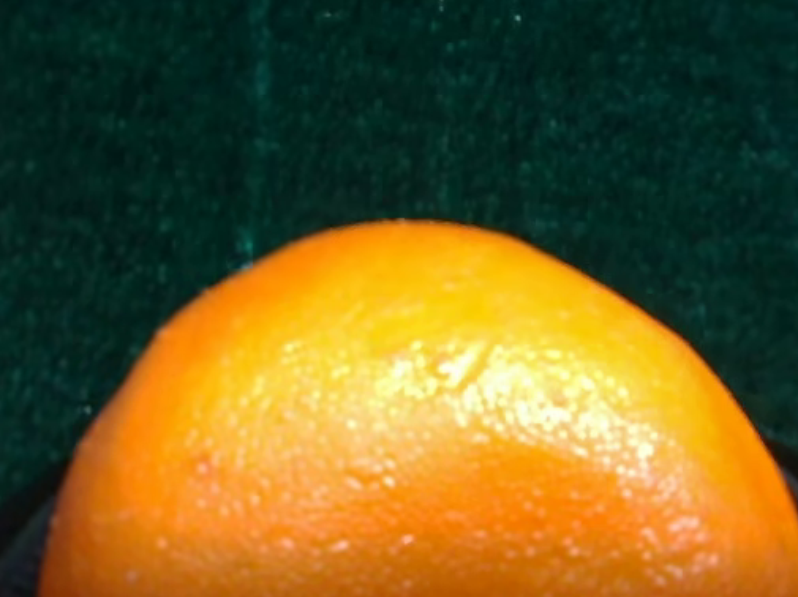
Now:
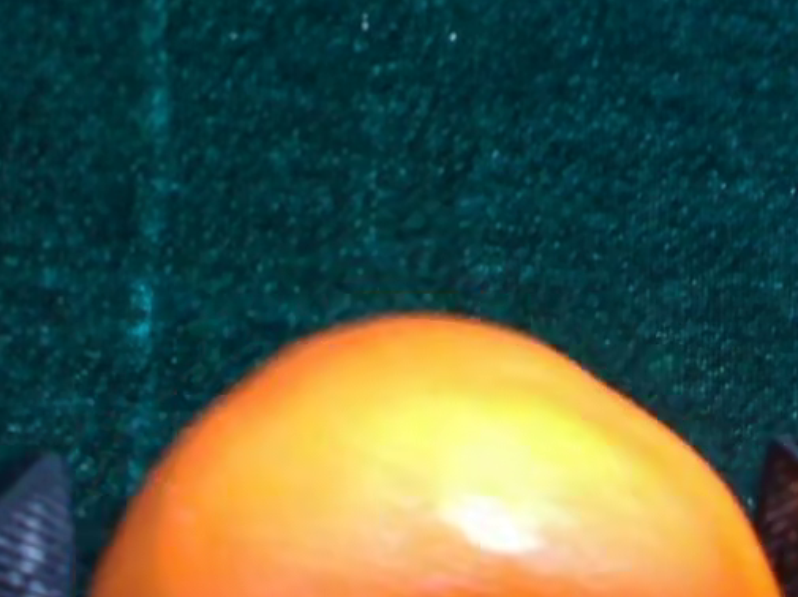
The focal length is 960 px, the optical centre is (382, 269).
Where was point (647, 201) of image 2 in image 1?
[685, 167]
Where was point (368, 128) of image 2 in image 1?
[442, 99]
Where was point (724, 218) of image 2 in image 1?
[753, 184]
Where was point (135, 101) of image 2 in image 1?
[241, 72]
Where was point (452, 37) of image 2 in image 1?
[517, 19]
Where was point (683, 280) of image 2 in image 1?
[716, 238]
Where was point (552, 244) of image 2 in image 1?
[601, 203]
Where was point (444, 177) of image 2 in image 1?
[508, 143]
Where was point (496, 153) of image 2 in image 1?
[554, 123]
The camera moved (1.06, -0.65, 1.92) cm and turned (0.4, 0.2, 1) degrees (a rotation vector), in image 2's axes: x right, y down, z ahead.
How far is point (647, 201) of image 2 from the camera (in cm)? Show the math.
In image 1: (685, 167)
Lens distortion: small
Corrected for the turn = (685, 167) rotated by (-0.4, -0.2, -1) degrees = (679, 169)
Shift in x = 679 - 647 = 32 px
Pixels from centre = 679 - 382 = 297 px
Depth = (focal length · move right - pixels from centre · move ahead) / shift = (960 · 1.06 - 297 · 1.92) / 32 = (1017.6 - 570.24) / 32 = 447.36 / 32 = 14.0 cm
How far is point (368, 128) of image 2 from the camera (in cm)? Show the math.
In image 1: (442, 99)
Lens distortion: small
Corrected for the turn = (442, 99) rotated by (-0.4, -0.2, -1) degrees = (436, 105)
Shift in x = 436 - 368 = 68 px
Pixels from centre = 436 - 382 = 54 px
Depth = (focal length · move right - pixels from centre · move ahead) / shift = (960 · 1.06 - 54 · 1.92) / 68 = (1017.6 - 103.68) / 68 = 913.92 / 68 = 13.4 cm
